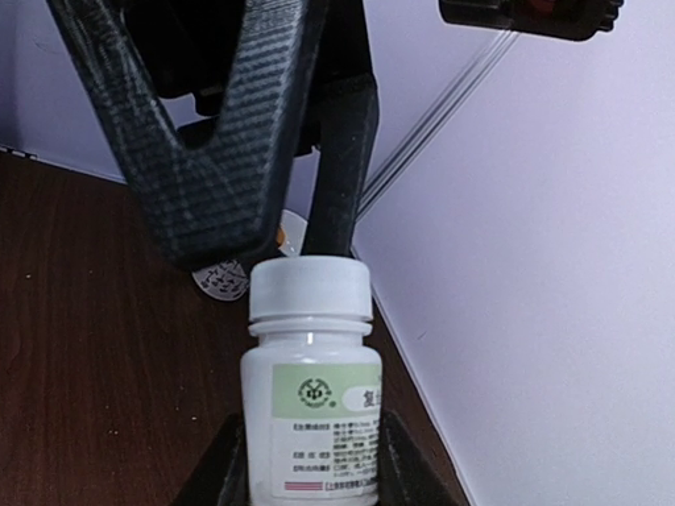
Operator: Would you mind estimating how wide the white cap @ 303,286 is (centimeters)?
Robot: 1.1
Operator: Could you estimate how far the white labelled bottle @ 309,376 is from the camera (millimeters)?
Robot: 73
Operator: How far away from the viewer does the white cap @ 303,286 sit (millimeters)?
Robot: 82
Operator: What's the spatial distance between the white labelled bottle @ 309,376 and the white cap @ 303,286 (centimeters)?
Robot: 1.7
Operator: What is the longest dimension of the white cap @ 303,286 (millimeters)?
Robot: 24
